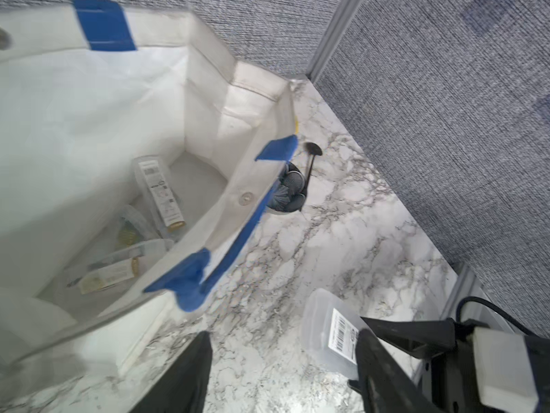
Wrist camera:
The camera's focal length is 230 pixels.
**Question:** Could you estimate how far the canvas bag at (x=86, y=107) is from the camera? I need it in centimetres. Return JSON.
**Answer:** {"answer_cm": 24.7}

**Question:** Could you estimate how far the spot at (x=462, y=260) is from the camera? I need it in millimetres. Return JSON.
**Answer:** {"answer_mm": 665}

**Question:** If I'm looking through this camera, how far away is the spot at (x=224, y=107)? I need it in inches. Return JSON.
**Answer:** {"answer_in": 11.3}

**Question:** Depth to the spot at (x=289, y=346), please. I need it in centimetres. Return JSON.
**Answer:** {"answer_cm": 36.2}

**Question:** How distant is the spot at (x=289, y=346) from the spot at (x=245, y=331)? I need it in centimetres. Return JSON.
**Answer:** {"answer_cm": 7.6}

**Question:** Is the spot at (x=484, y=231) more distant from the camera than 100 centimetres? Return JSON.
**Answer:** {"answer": false}

